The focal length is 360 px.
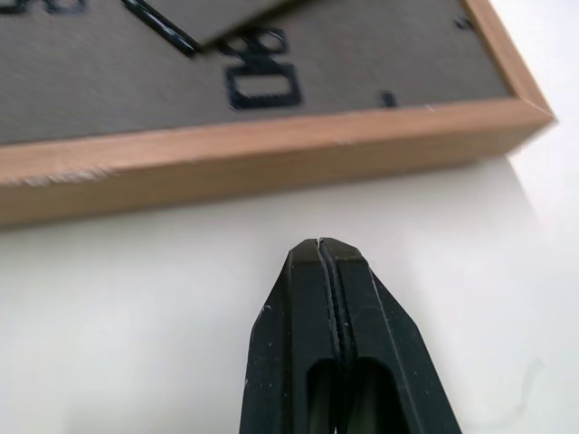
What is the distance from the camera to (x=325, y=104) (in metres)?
0.106

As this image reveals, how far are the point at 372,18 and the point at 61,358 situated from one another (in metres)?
0.140

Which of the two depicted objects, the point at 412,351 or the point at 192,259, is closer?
the point at 412,351

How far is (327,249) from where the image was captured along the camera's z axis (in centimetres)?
8.1

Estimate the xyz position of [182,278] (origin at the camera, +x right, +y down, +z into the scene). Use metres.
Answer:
(-0.028, 0.017, 0.098)

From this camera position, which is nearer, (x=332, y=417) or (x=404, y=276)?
(x=332, y=417)

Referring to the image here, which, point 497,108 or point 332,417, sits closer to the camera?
point 332,417

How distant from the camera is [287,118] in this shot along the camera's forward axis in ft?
0.333

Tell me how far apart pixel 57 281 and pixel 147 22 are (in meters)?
0.079

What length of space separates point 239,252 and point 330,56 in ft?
0.226

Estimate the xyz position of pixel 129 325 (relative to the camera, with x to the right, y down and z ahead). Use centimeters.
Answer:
(-4.0, 2.9, 9.2)

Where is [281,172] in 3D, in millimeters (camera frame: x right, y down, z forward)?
(-1, -13, 104)

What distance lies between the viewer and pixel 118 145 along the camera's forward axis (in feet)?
0.293

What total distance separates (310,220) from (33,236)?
0.078 metres

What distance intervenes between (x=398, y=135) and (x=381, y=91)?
0.018 m

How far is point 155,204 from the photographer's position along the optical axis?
10.3 centimetres

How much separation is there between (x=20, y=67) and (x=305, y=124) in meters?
0.079

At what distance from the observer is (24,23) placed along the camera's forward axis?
10.2 centimetres

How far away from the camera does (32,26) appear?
10.2 centimetres

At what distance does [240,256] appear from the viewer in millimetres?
102

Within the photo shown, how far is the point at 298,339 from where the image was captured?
6.0 cm
